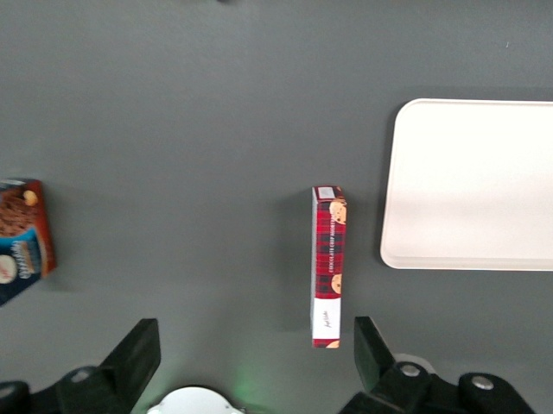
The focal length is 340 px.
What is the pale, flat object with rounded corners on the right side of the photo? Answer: It is a tray.
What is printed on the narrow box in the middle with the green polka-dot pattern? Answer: The narrow box in the middle has a red and dark plaid pattern rather than green polka dots, and it shows pictures of cookies.
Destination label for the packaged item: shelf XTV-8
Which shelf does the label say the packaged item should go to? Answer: Shelf XTV-8
Which is the more faraway one, point 163,296 or point 393,65? Tell me briefly. Answer: That's point 163,296.
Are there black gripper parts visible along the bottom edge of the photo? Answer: Yes, black gripper parts show at the bottom left and bottom right.
I'm checking: point 264,49 further than 96 cm from the camera? Reply YES or NO. Answer: NO
Estimate the distance between the camera and the tray at 471,185. Report lengths in cm. Tell me briefly. Answer: About 51.9 cm from the camera.
